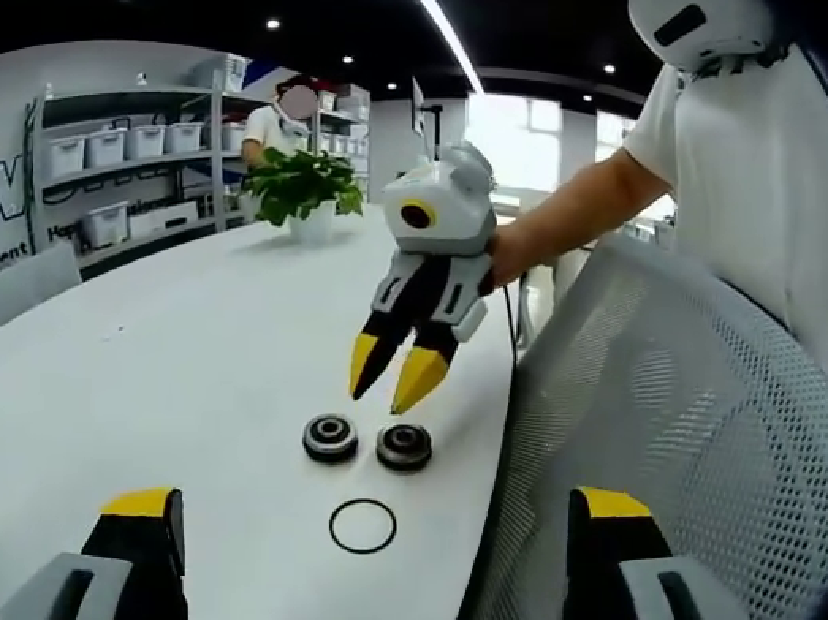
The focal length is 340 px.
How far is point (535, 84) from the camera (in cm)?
397.7
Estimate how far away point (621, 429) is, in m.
0.170
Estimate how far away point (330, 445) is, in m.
0.245
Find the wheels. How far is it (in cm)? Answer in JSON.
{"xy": [328, 437], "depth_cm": 24.9}
